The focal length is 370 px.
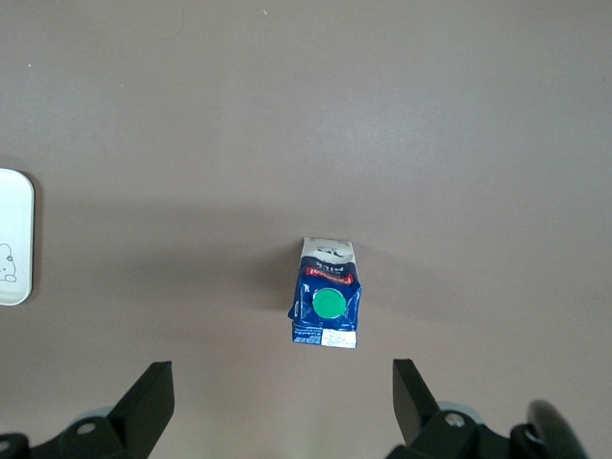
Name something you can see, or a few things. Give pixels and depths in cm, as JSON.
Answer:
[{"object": "milk", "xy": [327, 306], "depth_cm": 39.7}]

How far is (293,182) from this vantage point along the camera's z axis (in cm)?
57.9

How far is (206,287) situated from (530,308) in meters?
0.533

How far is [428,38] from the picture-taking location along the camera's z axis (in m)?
0.542

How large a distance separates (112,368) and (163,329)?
11.8cm

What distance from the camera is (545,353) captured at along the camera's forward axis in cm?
62.0

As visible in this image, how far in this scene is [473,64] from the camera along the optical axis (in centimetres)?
54.7

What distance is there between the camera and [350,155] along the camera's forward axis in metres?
0.571

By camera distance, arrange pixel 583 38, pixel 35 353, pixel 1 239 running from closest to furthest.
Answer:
pixel 583 38
pixel 1 239
pixel 35 353

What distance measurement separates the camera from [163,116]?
565 millimetres

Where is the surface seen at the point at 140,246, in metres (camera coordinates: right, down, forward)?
(-0.266, 0.027, 0.599)

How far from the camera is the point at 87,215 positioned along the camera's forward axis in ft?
1.940

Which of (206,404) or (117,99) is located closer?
(117,99)

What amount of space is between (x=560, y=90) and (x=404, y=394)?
1.986 ft

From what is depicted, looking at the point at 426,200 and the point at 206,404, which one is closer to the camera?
the point at 426,200

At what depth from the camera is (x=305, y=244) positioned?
0.550m

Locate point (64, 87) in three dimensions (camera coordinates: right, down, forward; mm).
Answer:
(-366, -215, 560)

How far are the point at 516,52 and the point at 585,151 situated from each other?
0.187 m
